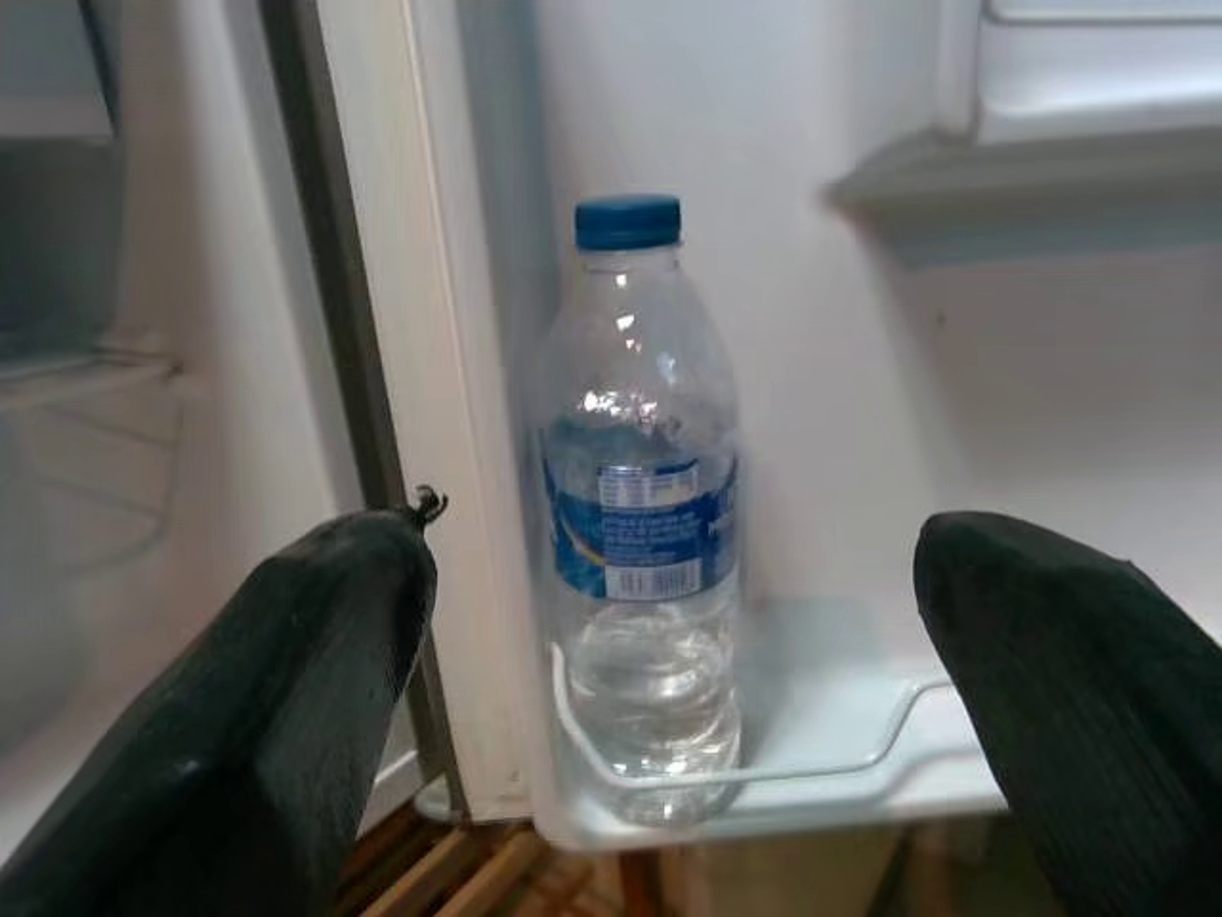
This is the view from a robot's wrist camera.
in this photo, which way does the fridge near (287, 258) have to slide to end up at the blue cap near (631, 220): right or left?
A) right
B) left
A
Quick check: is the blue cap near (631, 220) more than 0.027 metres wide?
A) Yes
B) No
B
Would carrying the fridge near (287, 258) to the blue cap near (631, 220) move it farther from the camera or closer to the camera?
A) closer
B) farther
A
